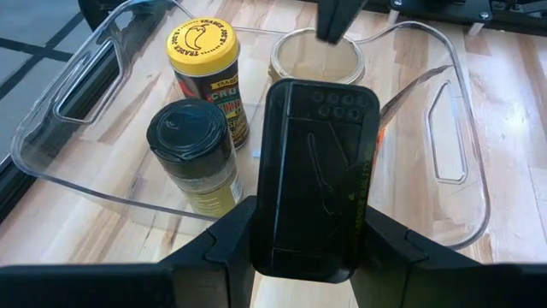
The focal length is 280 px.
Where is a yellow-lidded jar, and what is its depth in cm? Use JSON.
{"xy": [202, 41], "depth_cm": 18.3}
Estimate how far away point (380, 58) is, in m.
0.342
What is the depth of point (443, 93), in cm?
31.1
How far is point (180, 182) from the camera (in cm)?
16.4
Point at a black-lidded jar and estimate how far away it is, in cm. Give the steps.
Pixel: (189, 138)
Opposite edges: (170, 177), (229, 136)
Apparent span = √((229 − 170)² + (177 − 136)²) = 72 px
Real span ≈ 4.1 cm
Distance from the camera = focal length × real span ÷ apparent span = 280 × 4.1 ÷ 72 = 15.9 cm
